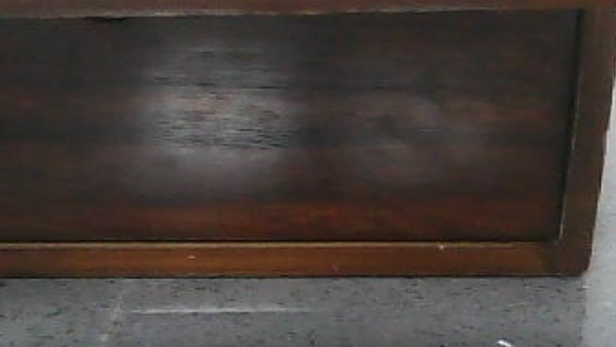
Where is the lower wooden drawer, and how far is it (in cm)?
(316, 126), 32.7 cm
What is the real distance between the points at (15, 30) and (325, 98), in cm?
11.0
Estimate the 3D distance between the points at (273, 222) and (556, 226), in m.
0.105
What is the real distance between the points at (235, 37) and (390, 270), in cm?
10.1
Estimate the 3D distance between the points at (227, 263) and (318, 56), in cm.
8.4
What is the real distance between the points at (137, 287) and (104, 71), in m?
0.080
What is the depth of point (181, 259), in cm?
34.4
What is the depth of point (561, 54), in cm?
31.8
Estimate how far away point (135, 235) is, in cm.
34.1
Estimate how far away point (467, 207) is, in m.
0.336
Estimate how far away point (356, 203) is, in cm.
33.7
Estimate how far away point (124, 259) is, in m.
0.343
